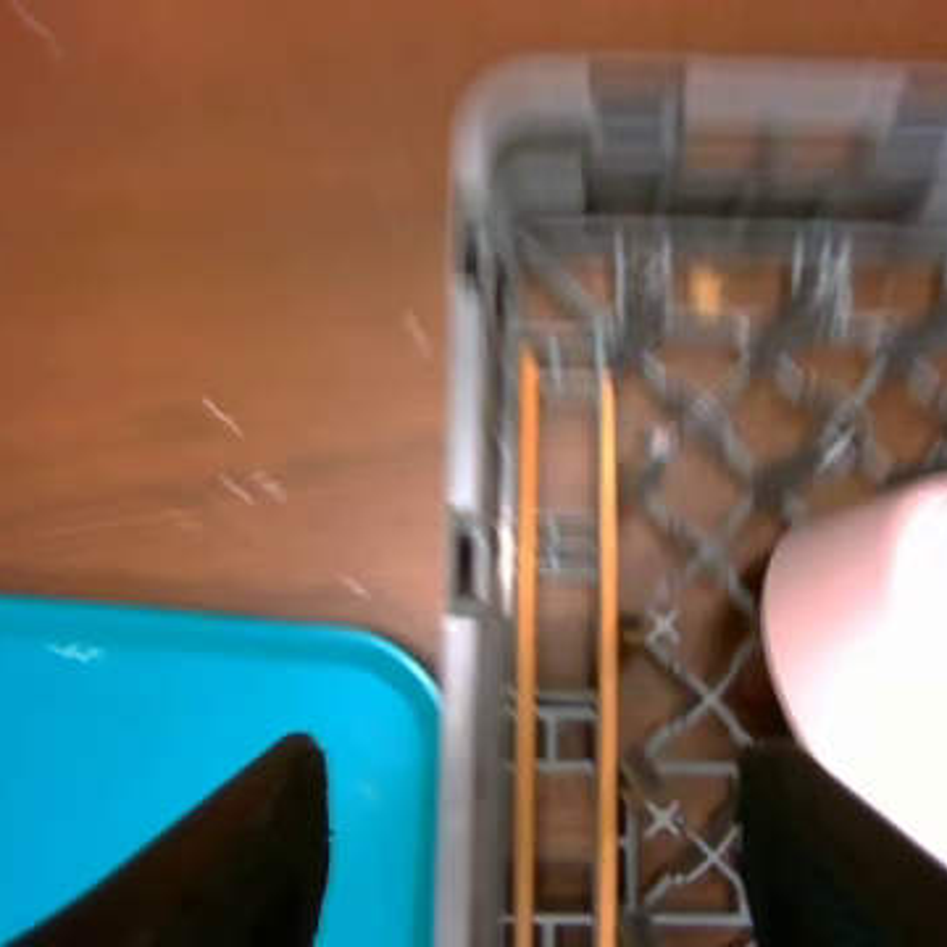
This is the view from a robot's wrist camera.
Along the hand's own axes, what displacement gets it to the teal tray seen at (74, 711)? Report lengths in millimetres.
Shift 176 mm to the left, 148 mm down and 184 mm forward.

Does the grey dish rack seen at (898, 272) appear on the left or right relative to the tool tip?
Right, no doubt.

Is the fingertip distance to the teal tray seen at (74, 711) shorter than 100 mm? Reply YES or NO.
NO

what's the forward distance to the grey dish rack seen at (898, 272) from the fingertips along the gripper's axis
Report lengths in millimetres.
Still 267 mm.

